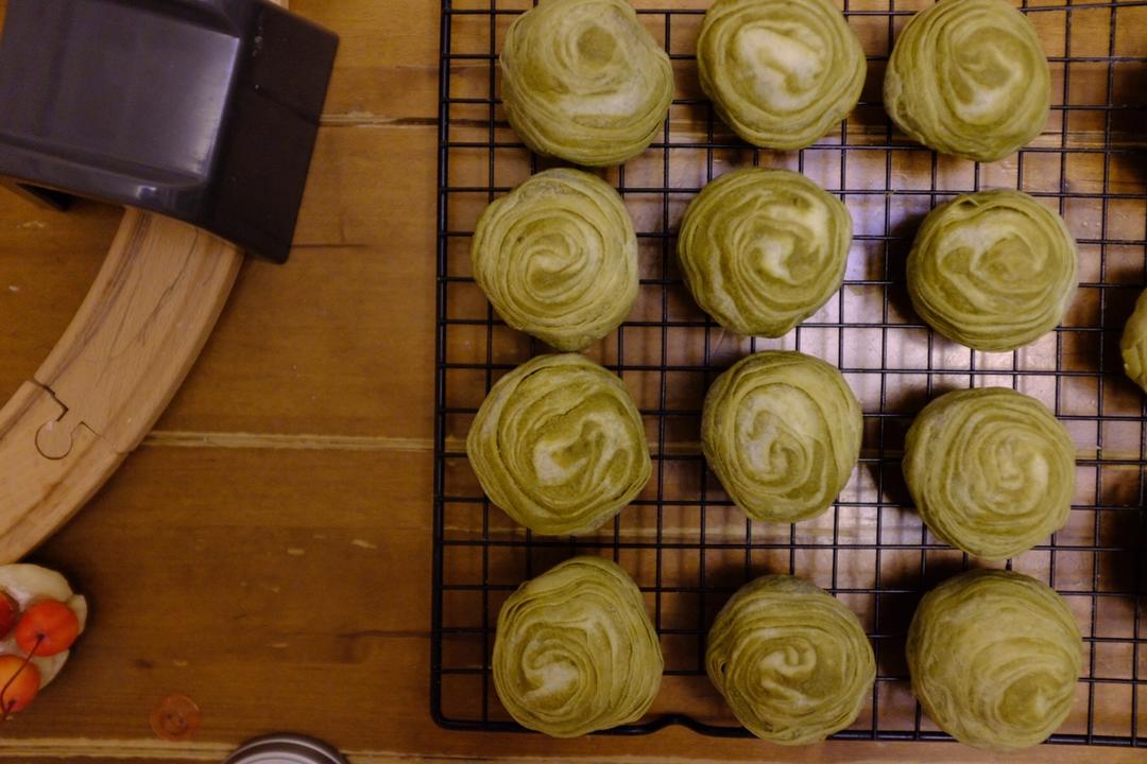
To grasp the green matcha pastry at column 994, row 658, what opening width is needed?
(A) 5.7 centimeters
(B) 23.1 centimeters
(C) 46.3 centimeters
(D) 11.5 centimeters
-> (A)
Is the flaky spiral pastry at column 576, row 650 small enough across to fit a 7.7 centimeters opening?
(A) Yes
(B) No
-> (A)
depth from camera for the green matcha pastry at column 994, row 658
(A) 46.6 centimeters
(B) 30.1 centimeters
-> (B)
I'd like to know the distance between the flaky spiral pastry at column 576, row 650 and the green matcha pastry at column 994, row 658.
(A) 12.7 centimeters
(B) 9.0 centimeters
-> (A)
